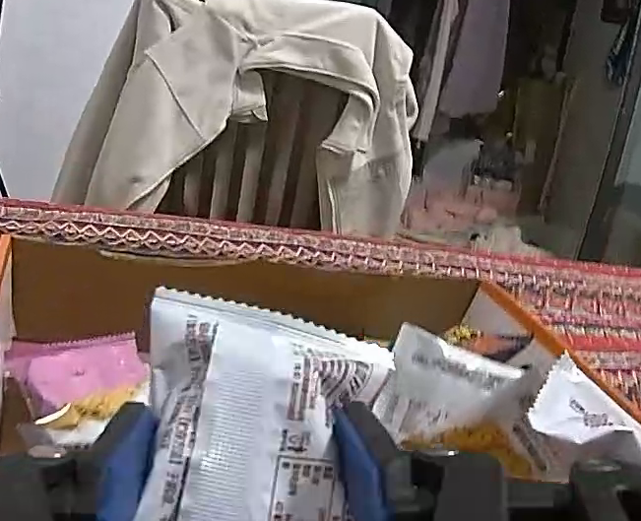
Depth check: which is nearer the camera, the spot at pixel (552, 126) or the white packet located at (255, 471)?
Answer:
From the camera's viewpoint, the closer of the spot at pixel (552, 126) and the white packet located at (255, 471) is the white packet located at (255, 471).
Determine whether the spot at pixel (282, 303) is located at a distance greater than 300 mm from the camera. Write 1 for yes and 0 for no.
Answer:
1
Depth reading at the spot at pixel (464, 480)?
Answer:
The depth of the spot at pixel (464, 480) is 97 mm.
